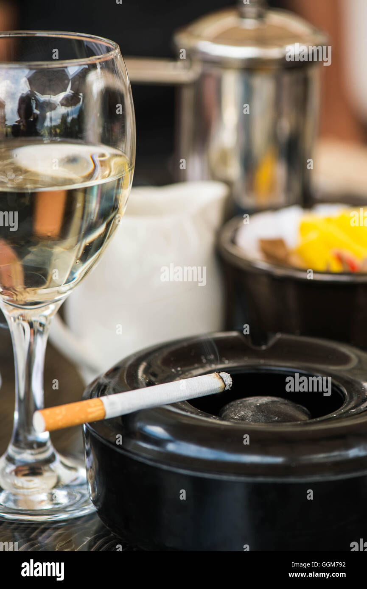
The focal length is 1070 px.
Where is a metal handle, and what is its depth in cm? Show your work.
Position in the image: (160, 70)
Opposite edges: (126, 68), (199, 73)
Size in the image = sqrt((199 - 126)^2 + (73 - 68)^2) = 73 px
True size ≈ 5.0 cm
Depth = focal length * true size / size in the image = 1070 * 5.0 / 73 = 73.3 cm
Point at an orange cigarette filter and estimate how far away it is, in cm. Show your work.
Position in the image: (70, 415)
Opposite edges: (37, 421), (104, 407)
Size in the image = sqrt((104 - 37)^2 + (421 - 407)^2) = 68 px
True size ≈ 2.3 cm
Depth = focal length * true size / size in the image = 1070 * 2.3 / 68 = 36.2 cm
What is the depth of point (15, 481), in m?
0.430
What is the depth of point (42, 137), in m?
0.399
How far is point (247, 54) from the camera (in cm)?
70.3
